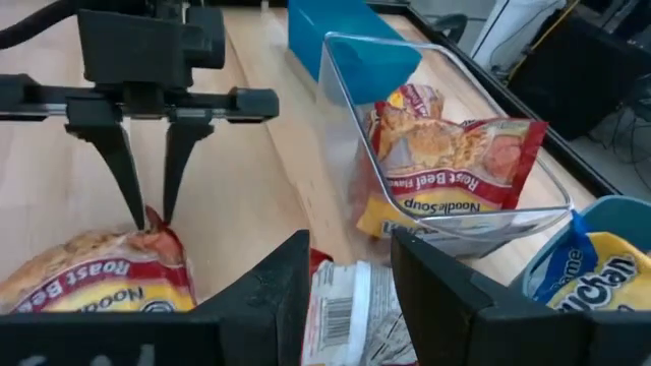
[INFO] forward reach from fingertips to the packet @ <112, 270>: 5.9 cm
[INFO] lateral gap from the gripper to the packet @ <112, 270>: Left: 12.9 cm
